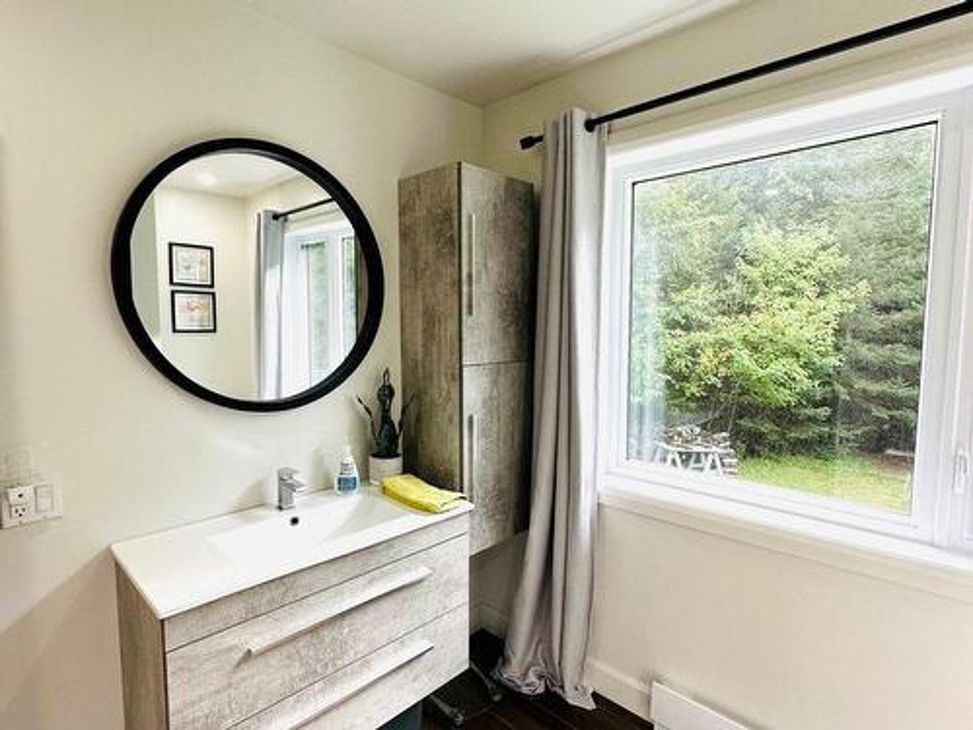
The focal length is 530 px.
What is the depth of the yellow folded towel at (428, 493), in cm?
181.0
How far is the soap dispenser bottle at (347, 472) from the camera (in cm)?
185.9
